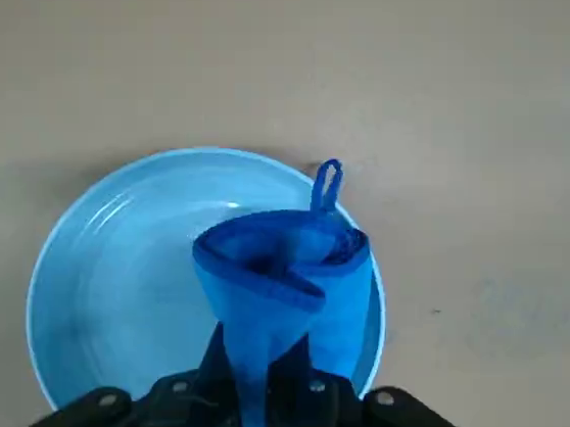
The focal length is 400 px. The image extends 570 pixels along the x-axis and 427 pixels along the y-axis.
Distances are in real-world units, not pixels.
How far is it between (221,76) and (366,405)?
0.194 metres

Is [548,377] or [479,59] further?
[548,377]

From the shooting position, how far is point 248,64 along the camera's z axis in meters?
0.232

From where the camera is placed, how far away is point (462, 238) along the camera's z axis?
0.252m

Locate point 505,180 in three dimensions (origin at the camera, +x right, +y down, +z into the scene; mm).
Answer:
(141, -21, 250)

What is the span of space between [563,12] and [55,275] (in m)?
0.339

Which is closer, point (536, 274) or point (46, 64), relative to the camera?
point (46, 64)

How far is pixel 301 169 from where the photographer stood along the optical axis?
0.789 feet

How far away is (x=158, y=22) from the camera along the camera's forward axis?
226 mm

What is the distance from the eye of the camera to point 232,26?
0.751ft

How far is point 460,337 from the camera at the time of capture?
25.9cm

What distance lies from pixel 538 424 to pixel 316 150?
0.802 ft

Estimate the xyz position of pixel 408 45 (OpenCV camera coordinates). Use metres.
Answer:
(0.074, -0.101, 0.237)

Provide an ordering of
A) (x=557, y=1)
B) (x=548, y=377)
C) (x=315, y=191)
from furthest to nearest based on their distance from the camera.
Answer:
(x=548, y=377) > (x=557, y=1) > (x=315, y=191)

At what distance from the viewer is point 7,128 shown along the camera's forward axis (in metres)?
0.225

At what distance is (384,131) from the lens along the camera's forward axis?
0.792ft

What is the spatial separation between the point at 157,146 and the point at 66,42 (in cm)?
7.6

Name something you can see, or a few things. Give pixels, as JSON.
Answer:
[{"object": "blue cloth", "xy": [284, 276]}]
